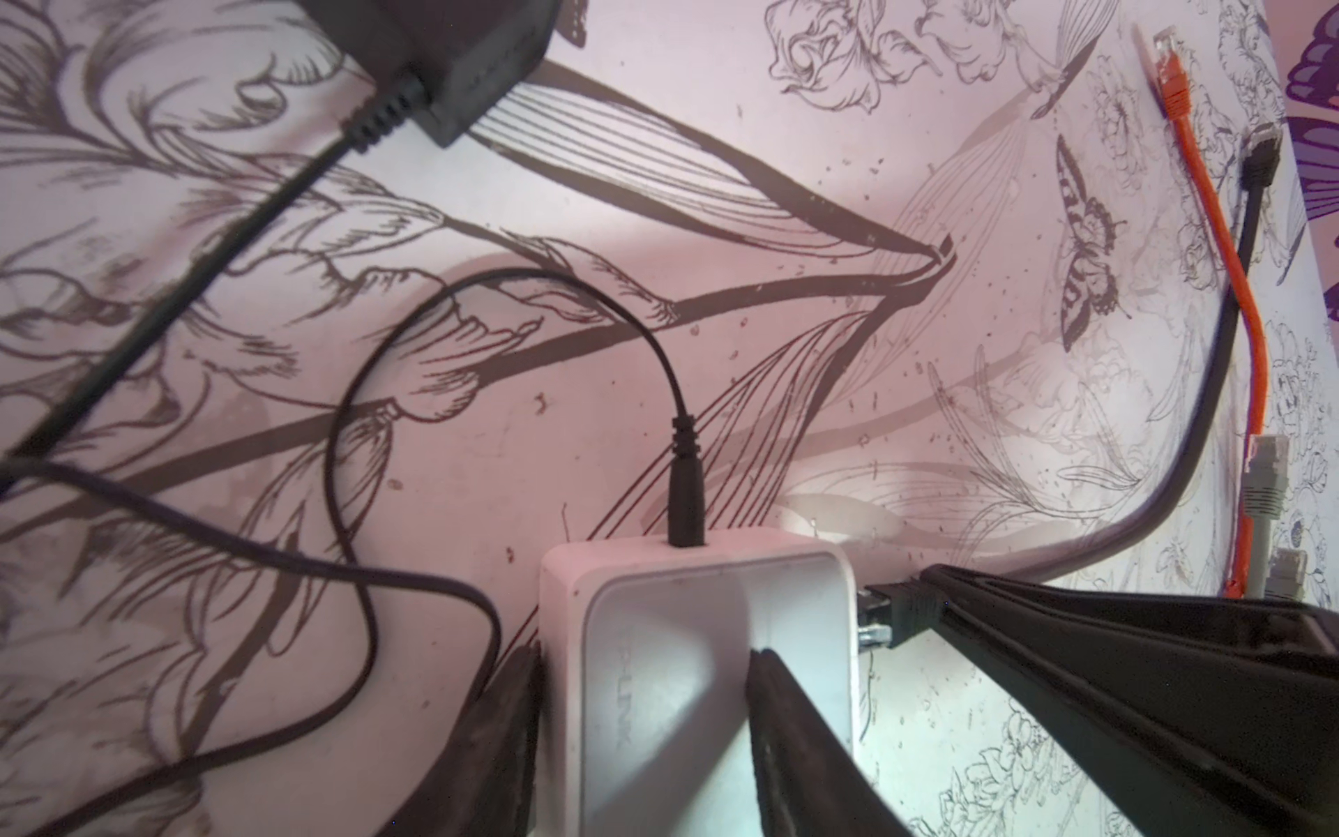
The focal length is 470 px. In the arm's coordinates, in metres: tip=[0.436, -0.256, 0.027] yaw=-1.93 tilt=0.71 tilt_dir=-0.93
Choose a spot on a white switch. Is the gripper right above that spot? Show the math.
White switch: pixel (653, 653)
Where the gripper would land: (638, 680)
Gap right in the image: about -0.002 m
Gap up in the image: about 0.009 m
Image right, in the arm's axes = (cos(yaw), sin(yaw)) = (cos(-1.93), sin(-1.93)) = (-0.352, -0.936)
Image up, in the arm's axes = (-sin(yaw), cos(yaw)) = (0.936, -0.352)
Move = gap right * image right + gap up * image up = -0.002 * (-0.352, -0.936) + 0.009 * (0.936, -0.352) = (0.009, -0.001) m
Goal = tip + move = (0.436, -0.256) + (0.009, -0.001) = (0.445, -0.257) m
Distance to move = sqrt(0.009^2 + (-0.001)^2) = 0.009 m
Lined up (within 0.02 m)? 0.009 < 0.02, so yes
